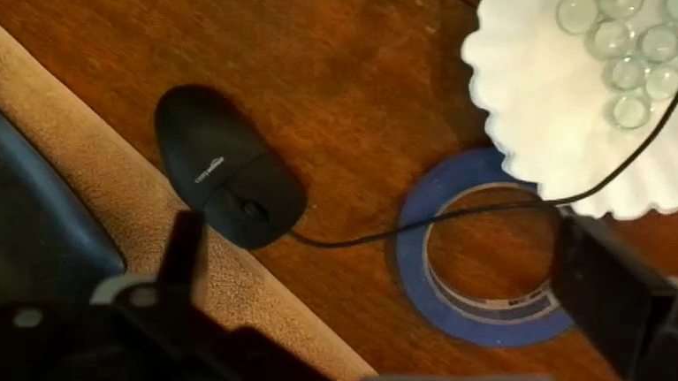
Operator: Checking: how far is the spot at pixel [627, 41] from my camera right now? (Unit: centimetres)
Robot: 34.8
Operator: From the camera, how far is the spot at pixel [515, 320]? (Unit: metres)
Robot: 0.374
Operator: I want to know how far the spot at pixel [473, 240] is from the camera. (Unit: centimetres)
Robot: 39.0
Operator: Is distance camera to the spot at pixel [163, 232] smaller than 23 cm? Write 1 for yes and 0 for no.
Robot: 0
